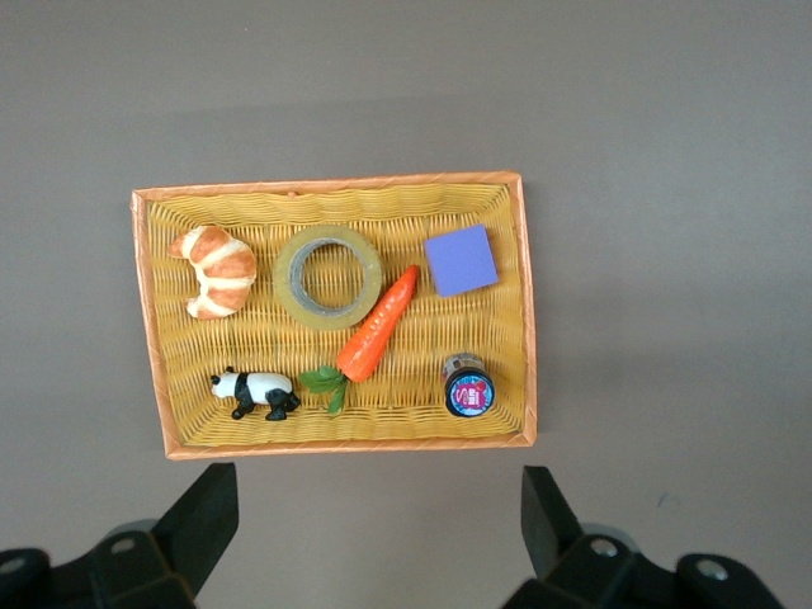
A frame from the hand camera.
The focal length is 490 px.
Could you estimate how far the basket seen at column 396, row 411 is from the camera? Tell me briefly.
56.3 cm or so.
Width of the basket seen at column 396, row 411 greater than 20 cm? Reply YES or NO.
YES
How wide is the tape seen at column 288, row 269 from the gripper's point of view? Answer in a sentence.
I'd estimate 11.1 cm.
